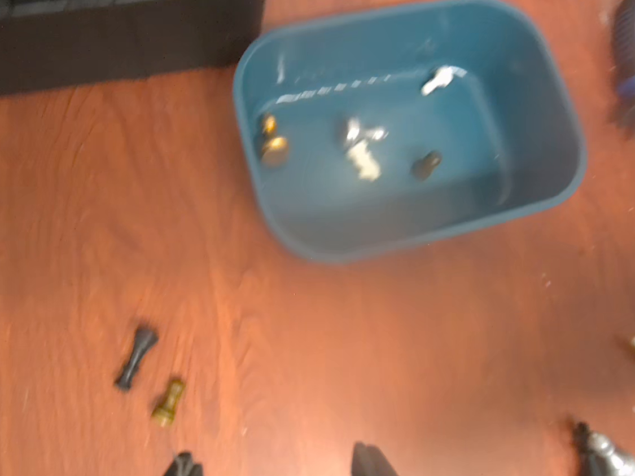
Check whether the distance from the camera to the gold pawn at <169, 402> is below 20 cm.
no
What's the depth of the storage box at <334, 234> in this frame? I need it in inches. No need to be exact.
12 in
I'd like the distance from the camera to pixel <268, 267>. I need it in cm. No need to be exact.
30 cm
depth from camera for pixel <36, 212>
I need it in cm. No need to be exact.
28 cm
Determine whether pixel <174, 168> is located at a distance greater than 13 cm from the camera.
yes
